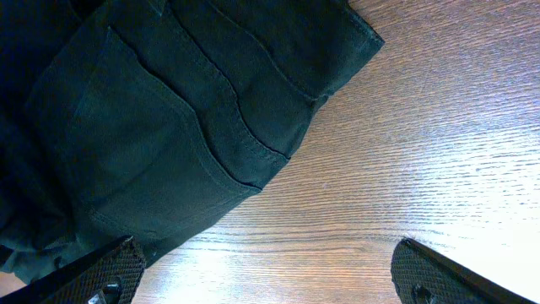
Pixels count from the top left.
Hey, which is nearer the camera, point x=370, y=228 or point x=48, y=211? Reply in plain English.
Of point x=48, y=211 and point x=370, y=228, the one nearer the lens is point x=370, y=228.
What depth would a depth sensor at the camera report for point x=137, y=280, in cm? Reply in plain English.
From where the picture was taken, point x=137, y=280 is about 9.6 centimetres away.
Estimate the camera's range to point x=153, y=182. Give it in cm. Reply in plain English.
The z-distance from the camera to point x=153, y=182 is 22.6 centimetres.
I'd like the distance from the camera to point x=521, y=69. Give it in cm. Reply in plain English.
The depth at point x=521, y=69 is 14.5 centimetres.
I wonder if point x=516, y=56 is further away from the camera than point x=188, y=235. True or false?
false
